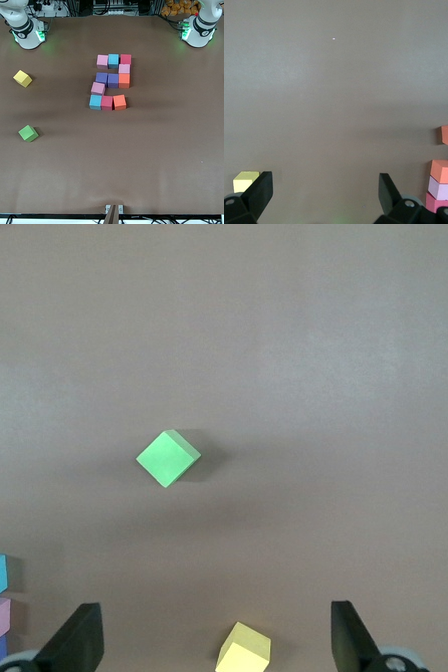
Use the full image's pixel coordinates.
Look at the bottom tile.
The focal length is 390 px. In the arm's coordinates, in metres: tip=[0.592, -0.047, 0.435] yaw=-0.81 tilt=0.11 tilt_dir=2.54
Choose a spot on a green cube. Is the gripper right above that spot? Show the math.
Green cube: pixel (169, 458)
Going straight down, the gripper lands at: (265, 465)
Error right in the picture ≈ -0.131 m
Error up in the picture ≈ 0.019 m
Picture right, in the arm's axes = (cos(yaw), sin(yaw)) = (cos(-0.81), sin(-0.81)) = (0.689, -0.724)
Picture up, in the arm's axes = (-sin(yaw), cos(yaw)) = (0.724, 0.689)
Move = error right · picture right + error up · picture up = -0.131 · (0.689, -0.724) + 0.019 · (0.724, 0.689) = (-0.077, 0.108) m
Goal = tip + move = (0.592, -0.047) + (-0.077, 0.108) = (0.515, 0.061) m
Distance to move = √((-0.077)² + 0.108²) = 0.133 m
Lined up (within 0.02 m)? 0.133 ≥ 0.02, so no
